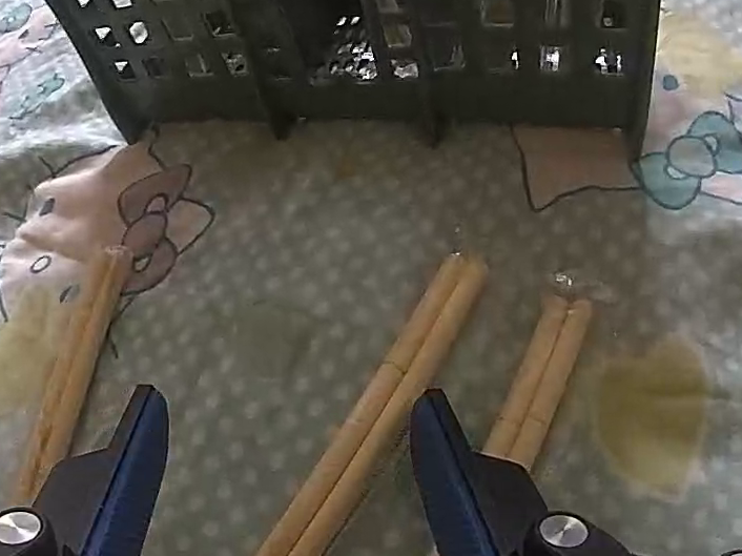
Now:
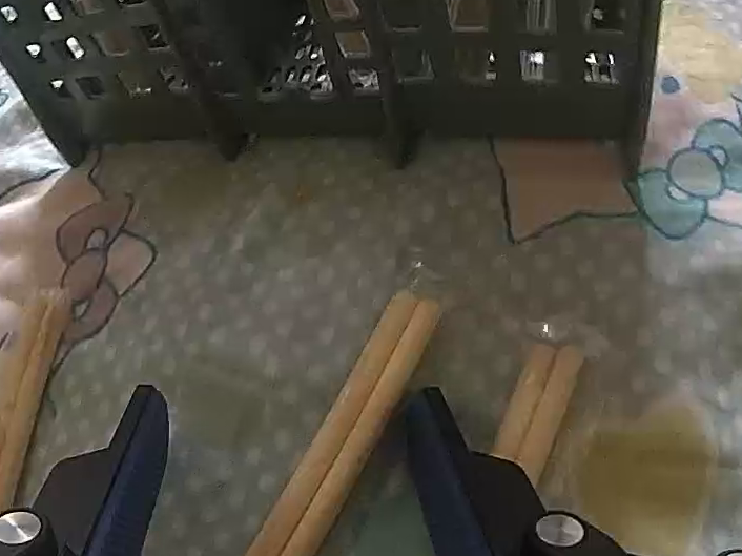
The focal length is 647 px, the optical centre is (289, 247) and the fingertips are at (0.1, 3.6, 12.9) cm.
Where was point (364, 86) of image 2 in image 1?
[403, 74]
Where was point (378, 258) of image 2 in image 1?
[415, 220]
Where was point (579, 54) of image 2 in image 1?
[590, 50]
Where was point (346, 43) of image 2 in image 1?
[390, 35]
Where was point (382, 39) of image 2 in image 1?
[421, 32]
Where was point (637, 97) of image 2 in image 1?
[639, 87]
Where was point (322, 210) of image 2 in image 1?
[365, 181]
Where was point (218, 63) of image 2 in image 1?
[275, 50]
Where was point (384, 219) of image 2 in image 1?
[419, 189]
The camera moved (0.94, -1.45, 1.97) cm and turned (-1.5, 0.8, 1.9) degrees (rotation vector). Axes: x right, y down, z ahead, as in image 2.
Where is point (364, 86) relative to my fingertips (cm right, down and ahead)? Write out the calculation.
Match in image 1: (403, 74)
Lens distortion: too large to triangulate
Estimated depth ≈ 15.4 cm
Right of the camera = (x − centre x) × depth ÷ focal length = (364 − 289) × 15.4 ÷ 647 = 1.8 cm
Down from the camera = (y − centre y) × depth ÷ focal length = (86 − 247) × 15.4 ÷ 647 = -3.8 cm
From the fingertips = (right, down, depth) − fingertips = (1.8, -3.8, 15.4) − (0.1, 3.6, 12.9) = (1.7, -7.4, 2.5) cm
Would closing now pinch that exact spot? no
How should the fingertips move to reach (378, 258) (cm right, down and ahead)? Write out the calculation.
Match in image 1: (415, 220)
Lens distortion: small
Without the rotation = (415, 220) rotated by (1.5, -0.8, -1.9) degrees = (405, 199)
Shift in y = 199 − 258 = -59 px
Pixels from centre = 199 − 247 = -48 px
Depth = (focal length × move down − pixels from centre × move ahead) ÷ shift = (647 × (-1.45) − (-48) × 1.97) ÷ (-59) = (-938.15 − (-94.56)) ÷ (-59) = -843.59 ÷ (-59) = 14.3 cm
Right of the camera = (x − centre x) × depth ÷ focal length = (378 − 289) × 14.3 ÷ 647 = 2.0 cm
Down from the camera = (y − centre y) × depth ÷ focal length = (258 − 247) × 14.3 ÷ 647 = 0.2 cm
From the fingertips = (right, down, depth) − fingertips = (2.0, 0.2, 14.3) − (0.1, 3.6, 12.9) = (1.9, -3.4, 1.4) cm
Would closing now pinch that exact spot? no
